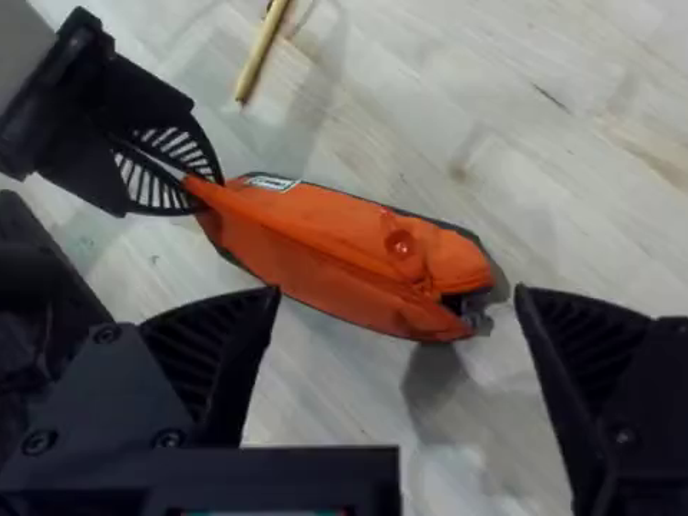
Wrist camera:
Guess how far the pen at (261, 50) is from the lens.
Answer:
Approximately 462 millimeters.
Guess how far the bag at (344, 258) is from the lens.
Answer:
Approximately 315 millimeters.
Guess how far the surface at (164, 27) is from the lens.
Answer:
Approximately 516 millimeters.
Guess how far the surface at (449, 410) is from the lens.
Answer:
Approximately 369 millimeters.
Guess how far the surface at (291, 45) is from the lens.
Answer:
Approximately 458 millimeters.
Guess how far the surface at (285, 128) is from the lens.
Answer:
Approximately 450 millimeters.
